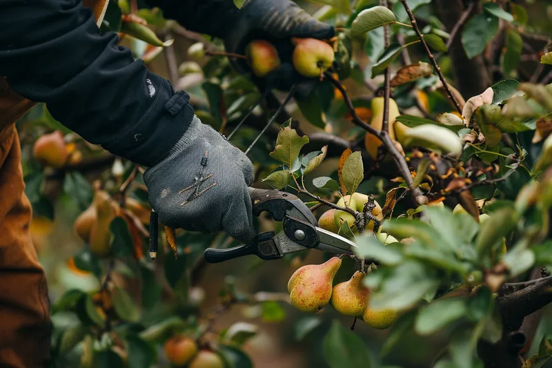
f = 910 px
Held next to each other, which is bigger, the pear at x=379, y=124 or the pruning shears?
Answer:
The pruning shears
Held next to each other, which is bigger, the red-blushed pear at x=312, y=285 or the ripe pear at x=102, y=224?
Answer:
The ripe pear
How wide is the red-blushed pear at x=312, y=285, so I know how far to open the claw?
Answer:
5.1 cm
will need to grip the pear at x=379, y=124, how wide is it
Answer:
5.1 cm
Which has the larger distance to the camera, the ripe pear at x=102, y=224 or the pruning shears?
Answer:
The ripe pear
